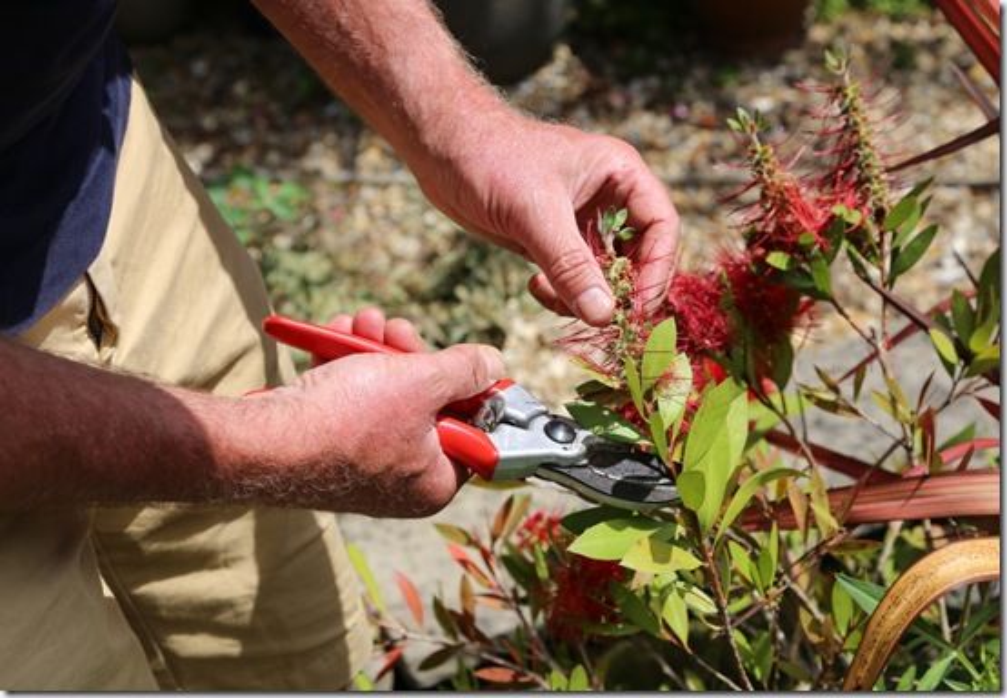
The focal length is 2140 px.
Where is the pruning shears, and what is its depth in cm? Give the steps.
Pixel: (515, 431)
Edge pixels: (264, 322), (675, 500)
Size in the image = sqrt((675 - 264)^2 + (500 - 322)^2) = 448 px
Actual size ≈ 20.2 cm
Depth = focal length * actual size / size in the image = 2140 * 20.2 / 448 = 96.5 cm
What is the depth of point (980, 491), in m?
0.96
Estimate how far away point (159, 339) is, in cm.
110.0
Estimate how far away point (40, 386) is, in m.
0.89
